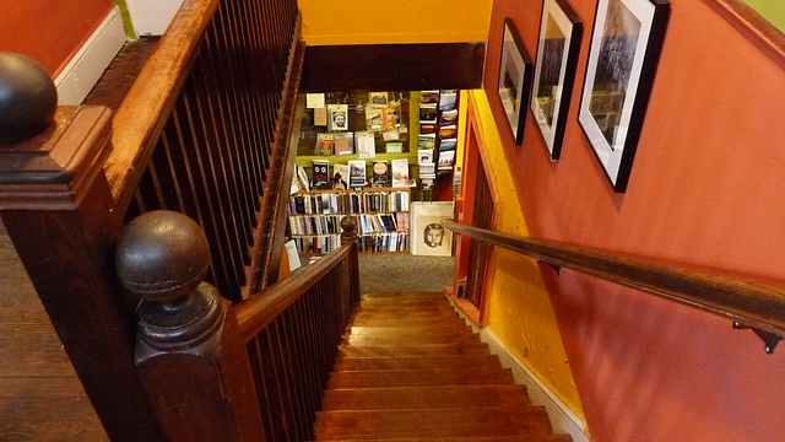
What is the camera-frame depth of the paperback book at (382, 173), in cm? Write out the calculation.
Edge pixels: (381, 161), (381, 185)
True size parallel to the image plane ≈ 30.9 cm
Size in the image = 185 - 161 = 24 px
Focal length ≈ 510 px
Depth = focal length * true size / size in the image = 510 * 30.9 / 24 = 656.6 cm
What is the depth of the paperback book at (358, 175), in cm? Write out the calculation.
Edge pixels: (356, 159), (358, 187)
True size parallel to the image plane ≈ 34.7 cm
Size in the image = sqrt((358 - 356)^2 + (187 - 159)^2) = 28 px
Depth = focal length * true size / size in the image = 510 * 34.7 / 28 = 632.0 cm
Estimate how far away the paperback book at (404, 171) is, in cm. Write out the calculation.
Edge pixels: (403, 158), (403, 187)
True size parallel to the image plane ≈ 35.5 cm
Size in the image = 187 - 158 = 29 px
Depth = focal length * true size / size in the image = 510 * 35.5 / 29 = 624.3 cm
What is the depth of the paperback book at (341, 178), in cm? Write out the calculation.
Edge pixels: (341, 164), (340, 189)
True size parallel to the image plane ≈ 31.1 cm
Size in the image = sqrt((341 - 340)^2 + (189 - 164)^2) = 25 px
Depth = focal length * true size / size in the image = 510 * 31.1 / 25 = 634.4 cm
